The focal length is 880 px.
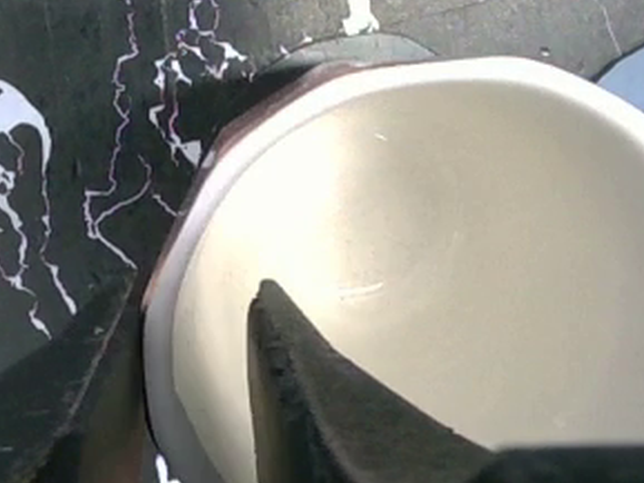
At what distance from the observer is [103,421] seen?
0.322 feet

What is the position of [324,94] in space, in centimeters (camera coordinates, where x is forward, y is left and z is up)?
(11.5, 0.0, 1.9)

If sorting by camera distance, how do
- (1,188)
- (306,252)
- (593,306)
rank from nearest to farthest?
(593,306)
(306,252)
(1,188)

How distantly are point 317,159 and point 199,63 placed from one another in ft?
0.157

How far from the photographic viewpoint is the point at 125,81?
0.732ft

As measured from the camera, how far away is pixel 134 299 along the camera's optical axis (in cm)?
13.1

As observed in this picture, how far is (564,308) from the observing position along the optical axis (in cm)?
15.6

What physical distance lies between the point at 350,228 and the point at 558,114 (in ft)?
0.277

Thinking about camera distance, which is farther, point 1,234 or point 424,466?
point 1,234

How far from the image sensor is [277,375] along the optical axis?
0.102 meters

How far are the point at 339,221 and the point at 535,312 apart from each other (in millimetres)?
55

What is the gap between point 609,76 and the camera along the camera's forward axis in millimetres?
235

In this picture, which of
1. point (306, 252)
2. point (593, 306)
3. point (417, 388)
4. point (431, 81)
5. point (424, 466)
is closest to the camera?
point (424, 466)

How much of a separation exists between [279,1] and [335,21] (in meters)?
0.015

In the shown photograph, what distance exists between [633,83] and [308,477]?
188 millimetres

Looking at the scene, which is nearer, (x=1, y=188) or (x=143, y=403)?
(x=143, y=403)

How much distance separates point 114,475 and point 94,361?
2.1 centimetres

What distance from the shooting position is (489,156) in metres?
0.163

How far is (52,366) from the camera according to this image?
9.8 cm

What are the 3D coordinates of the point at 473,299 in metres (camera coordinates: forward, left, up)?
(0.181, -0.030, -0.011)

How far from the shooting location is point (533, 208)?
158mm

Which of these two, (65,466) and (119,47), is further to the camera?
(119,47)

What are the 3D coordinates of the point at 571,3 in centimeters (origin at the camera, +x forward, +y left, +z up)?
(23.2, -6.4, 6.2)
